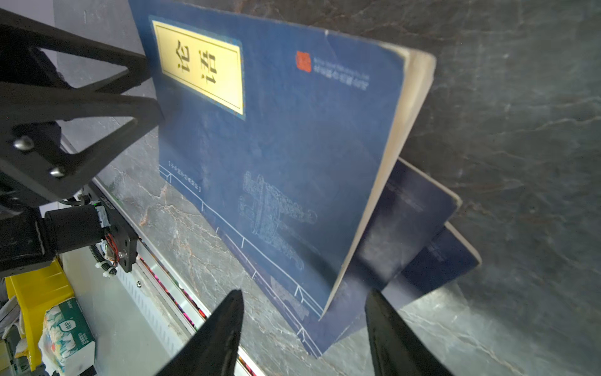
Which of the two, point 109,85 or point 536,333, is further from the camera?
point 109,85

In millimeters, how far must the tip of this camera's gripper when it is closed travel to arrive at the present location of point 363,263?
37

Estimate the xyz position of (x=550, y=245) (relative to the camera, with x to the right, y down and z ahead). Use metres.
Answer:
(0.105, 0.026, 0.090)

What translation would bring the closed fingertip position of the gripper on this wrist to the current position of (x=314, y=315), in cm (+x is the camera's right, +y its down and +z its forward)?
(0.7, 2.7, 3.6)

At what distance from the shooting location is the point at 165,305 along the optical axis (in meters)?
0.291

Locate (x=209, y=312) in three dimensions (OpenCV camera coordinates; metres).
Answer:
(-0.107, 0.139, 0.239)

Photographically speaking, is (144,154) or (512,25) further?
(144,154)

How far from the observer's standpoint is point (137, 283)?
0.317 m

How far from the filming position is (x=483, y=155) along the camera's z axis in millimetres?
98

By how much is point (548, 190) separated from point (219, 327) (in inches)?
5.52

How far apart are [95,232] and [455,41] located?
1.577ft

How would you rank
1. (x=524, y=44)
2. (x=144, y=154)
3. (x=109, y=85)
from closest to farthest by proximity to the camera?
1. (x=524, y=44)
2. (x=109, y=85)
3. (x=144, y=154)

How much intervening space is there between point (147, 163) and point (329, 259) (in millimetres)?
274

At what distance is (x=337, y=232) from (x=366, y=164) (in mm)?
35

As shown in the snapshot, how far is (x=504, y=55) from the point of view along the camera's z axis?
90 mm

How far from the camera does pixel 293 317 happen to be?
0.478 feet

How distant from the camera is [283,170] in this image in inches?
4.29

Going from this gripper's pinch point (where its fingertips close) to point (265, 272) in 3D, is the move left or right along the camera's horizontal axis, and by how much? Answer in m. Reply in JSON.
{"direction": "left", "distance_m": 0.027}

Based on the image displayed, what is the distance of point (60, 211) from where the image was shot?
1.015 feet

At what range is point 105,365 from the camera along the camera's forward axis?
47.5cm

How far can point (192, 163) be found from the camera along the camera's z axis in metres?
0.163

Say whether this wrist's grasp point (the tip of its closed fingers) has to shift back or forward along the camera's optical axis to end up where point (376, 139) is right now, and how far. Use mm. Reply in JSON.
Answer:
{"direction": "back", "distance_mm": 19}

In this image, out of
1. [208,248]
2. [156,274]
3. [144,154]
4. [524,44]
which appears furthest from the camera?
[156,274]

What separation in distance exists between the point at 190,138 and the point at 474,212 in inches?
7.06

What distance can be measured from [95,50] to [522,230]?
27.0 centimetres

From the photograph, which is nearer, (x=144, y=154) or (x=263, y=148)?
(x=263, y=148)

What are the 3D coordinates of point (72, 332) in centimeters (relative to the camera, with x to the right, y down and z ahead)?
(-53.8, 33.0, 48.9)
